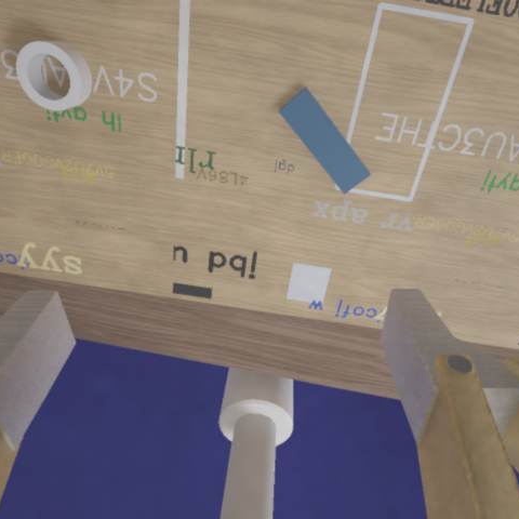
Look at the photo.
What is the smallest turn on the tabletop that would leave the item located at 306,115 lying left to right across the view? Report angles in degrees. 49°
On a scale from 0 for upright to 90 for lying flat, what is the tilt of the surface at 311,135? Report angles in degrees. 90°
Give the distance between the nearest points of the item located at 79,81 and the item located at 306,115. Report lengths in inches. 5.9 inches
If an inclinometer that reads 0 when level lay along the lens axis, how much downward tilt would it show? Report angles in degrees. 60°
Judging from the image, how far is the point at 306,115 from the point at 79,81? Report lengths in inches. 6.8 inches
